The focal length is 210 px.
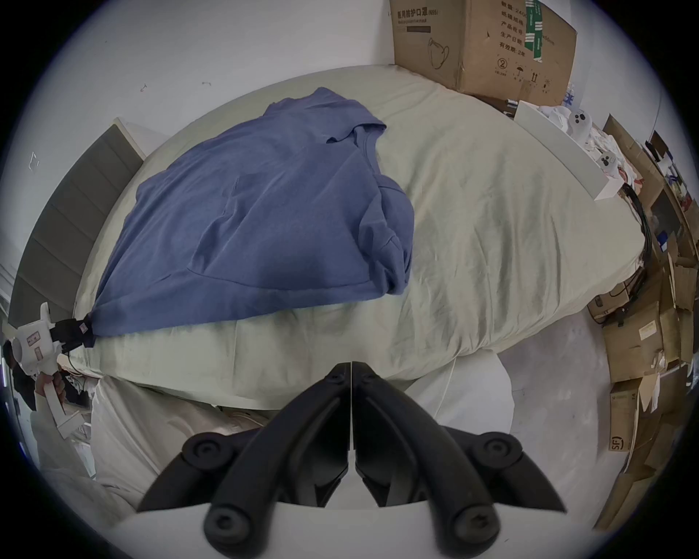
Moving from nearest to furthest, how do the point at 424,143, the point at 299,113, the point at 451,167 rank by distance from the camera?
the point at 451,167, the point at 424,143, the point at 299,113

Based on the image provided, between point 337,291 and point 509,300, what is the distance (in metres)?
0.151

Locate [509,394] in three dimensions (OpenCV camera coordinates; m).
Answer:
(0.138, 0.099, 0.125)

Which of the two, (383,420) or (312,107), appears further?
(312,107)

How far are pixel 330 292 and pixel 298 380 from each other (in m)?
0.074

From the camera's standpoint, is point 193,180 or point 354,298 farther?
point 193,180

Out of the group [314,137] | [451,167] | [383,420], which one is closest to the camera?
[383,420]

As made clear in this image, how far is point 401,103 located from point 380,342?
46.1 centimetres

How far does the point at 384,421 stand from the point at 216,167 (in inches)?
17.28

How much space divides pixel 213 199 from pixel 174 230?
83 mm

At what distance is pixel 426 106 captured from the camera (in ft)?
1.021

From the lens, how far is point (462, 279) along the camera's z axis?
158 millimetres

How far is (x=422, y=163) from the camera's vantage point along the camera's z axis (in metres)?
0.223

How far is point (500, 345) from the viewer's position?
5.86 inches

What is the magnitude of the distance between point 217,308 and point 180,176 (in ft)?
1.338

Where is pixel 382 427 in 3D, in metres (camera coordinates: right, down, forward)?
(0.012, 0.056, 0.065)

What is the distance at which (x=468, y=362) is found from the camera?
14.6 centimetres

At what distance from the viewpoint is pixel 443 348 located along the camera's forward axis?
0.142 m

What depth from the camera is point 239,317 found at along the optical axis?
16.5 centimetres

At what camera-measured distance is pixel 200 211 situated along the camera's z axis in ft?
0.808

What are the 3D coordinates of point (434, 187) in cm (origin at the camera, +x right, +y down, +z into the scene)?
(9.5, -10.3, 20.4)

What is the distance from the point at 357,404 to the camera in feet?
0.271

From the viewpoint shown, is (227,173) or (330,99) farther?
(330,99)
